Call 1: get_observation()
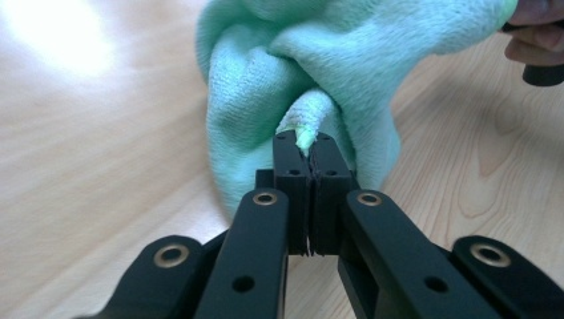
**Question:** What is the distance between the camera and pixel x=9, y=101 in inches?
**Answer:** Roughly 6.9 inches

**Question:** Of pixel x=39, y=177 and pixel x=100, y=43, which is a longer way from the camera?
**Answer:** Pixel x=100, y=43

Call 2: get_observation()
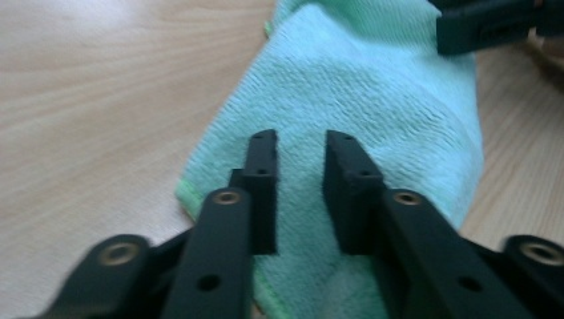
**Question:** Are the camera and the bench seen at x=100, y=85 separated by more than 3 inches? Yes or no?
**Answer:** Yes

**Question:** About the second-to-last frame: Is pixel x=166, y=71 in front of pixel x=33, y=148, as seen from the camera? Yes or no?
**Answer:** No

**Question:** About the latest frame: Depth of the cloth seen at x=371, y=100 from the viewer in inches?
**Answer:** Roughly 4.5 inches

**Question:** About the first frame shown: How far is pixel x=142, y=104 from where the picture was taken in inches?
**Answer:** Roughly 7.5 inches

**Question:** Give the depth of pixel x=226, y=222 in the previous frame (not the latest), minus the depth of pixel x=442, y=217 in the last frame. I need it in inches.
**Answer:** 3.4 inches

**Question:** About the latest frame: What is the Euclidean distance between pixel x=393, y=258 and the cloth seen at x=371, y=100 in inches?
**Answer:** Roughly 2.6 inches

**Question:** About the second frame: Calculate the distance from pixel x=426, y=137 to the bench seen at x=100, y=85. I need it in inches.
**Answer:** Roughly 5.3 inches

